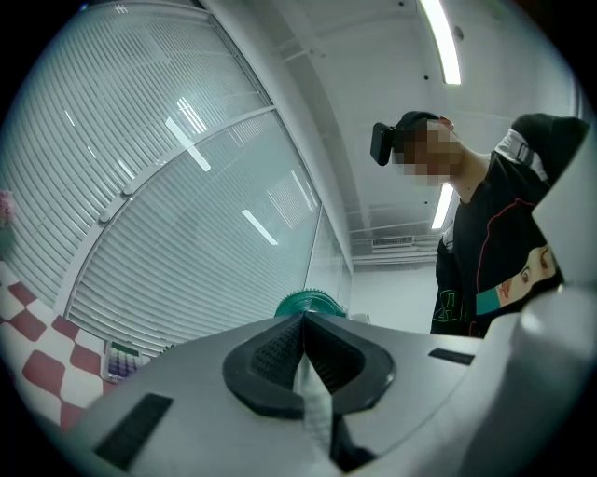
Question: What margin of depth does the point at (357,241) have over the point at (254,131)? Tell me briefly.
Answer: 262.9 centimetres more distance.

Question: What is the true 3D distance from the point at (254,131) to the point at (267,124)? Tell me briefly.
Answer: About 20.0 centimetres, straight-line.

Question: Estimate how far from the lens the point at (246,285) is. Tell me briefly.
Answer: 60.9 centimetres.

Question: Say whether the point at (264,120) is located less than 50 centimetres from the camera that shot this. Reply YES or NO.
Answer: NO.

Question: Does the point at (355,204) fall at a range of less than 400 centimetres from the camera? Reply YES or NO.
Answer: YES.

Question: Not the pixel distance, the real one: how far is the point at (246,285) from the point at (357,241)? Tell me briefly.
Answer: Best guess: 321.2 centimetres.

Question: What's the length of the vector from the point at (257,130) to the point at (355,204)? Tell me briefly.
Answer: I'd say 230.6 centimetres.

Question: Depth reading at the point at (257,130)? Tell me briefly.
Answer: Close to 73.8 centimetres.

